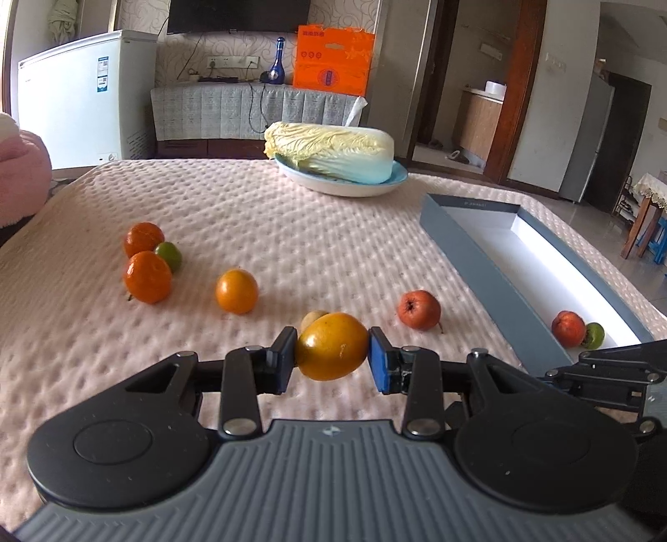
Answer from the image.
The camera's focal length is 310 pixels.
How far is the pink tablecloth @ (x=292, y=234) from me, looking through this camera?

~32.7 cm

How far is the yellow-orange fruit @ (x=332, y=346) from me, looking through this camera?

~13.6 cm

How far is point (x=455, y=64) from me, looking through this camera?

~285.1 cm

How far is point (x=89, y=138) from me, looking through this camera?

~123.3 cm

